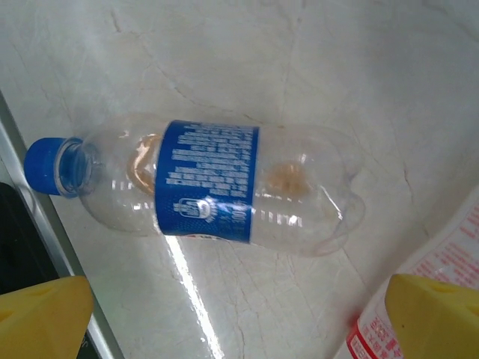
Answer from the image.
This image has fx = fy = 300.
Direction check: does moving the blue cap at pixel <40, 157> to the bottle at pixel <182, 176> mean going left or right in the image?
Right.

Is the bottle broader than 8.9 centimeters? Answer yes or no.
No.

